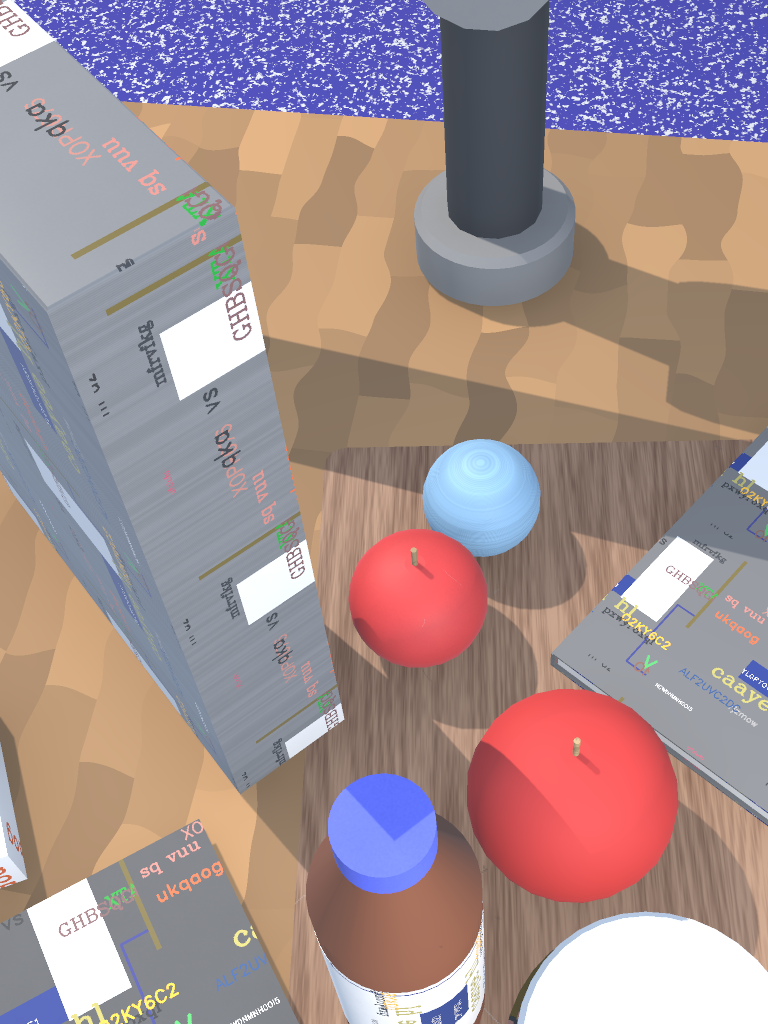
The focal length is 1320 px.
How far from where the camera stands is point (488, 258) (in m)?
0.67

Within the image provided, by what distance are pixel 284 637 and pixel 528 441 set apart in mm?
209

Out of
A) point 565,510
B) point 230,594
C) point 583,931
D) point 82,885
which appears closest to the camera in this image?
point 583,931

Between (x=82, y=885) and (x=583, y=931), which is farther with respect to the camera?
(x=82, y=885)

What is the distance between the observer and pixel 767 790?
524 millimetres

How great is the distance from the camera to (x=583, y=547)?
609mm

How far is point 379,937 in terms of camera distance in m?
0.38

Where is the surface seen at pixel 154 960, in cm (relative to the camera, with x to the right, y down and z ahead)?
(-8.8, 17.1, 50.2)

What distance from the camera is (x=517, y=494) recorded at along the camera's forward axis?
0.57 m

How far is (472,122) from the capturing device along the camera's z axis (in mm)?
623

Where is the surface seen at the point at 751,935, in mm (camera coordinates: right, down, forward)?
(140, 162, 503)

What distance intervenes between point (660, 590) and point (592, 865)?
15.3 centimetres

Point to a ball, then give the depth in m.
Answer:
(482, 496), 0.569 m

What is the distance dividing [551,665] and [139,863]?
19.2cm

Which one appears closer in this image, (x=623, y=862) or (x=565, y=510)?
(x=623, y=862)

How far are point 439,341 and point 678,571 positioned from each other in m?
0.19

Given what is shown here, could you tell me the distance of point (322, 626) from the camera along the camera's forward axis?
1.640ft

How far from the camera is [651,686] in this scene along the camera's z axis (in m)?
0.55
